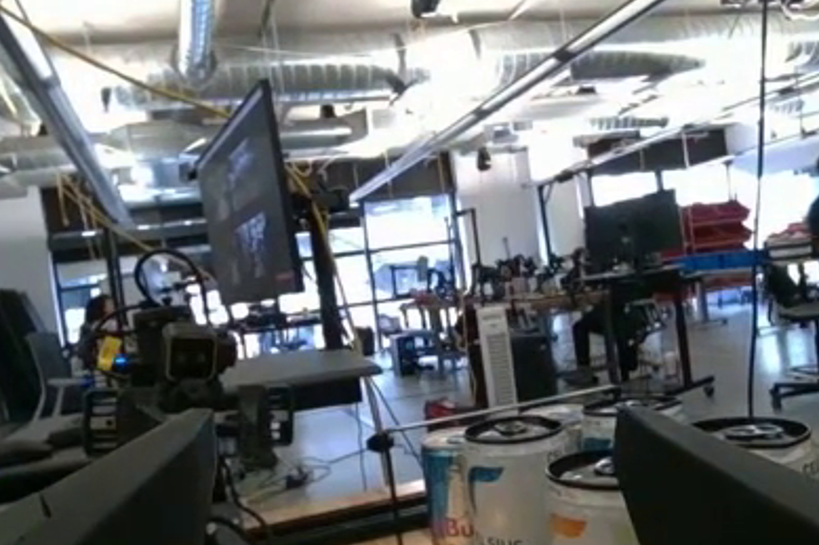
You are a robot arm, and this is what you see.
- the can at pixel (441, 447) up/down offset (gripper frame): Down 0.184 m
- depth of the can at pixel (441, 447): 0.452 m
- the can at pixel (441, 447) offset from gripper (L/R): Right 0.043 m
